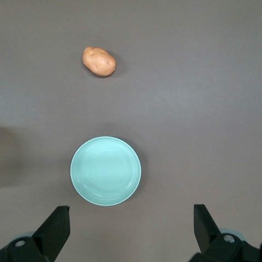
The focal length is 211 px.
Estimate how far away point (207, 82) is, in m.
0.616
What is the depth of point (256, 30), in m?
0.613
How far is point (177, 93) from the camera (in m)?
0.614
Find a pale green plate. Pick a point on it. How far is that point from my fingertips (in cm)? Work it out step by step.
Where the fingertips would meet: at (134, 203), depth ≈ 15.5 cm
Pale green plate: at (105, 171), depth ≈ 61.1 cm
Forward = object depth - fingertip depth = 61.1 - 15.5 = 45.6 cm
Right of the fingertips ≈ -11.1 cm
Down from the fingertips ≈ 6.2 cm
Straight-line distance = sqrt(forward^2 + right^2 + down^2) = sqrt(45.6^2 + (-11.1)^2 + 6.2^2) = 47.3 cm
